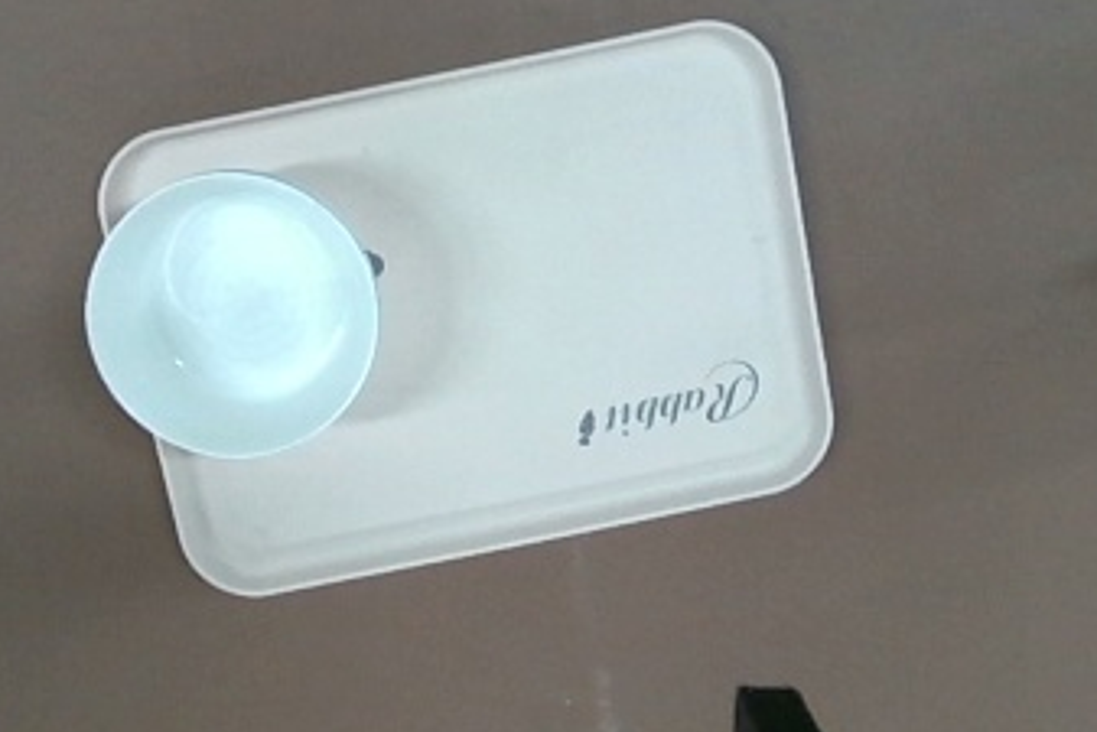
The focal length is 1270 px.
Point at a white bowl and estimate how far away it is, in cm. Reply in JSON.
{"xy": [229, 307], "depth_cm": 55.6}
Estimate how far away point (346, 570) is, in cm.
59.0
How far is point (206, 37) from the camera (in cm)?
55.3
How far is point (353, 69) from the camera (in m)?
0.557
